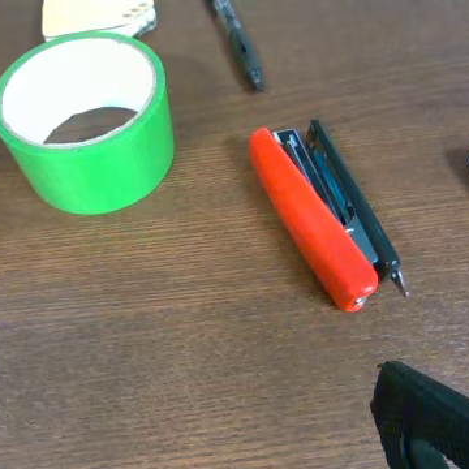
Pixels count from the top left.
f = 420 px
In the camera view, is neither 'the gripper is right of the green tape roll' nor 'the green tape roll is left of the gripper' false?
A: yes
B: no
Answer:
A
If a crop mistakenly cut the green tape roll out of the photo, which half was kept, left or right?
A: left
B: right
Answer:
B
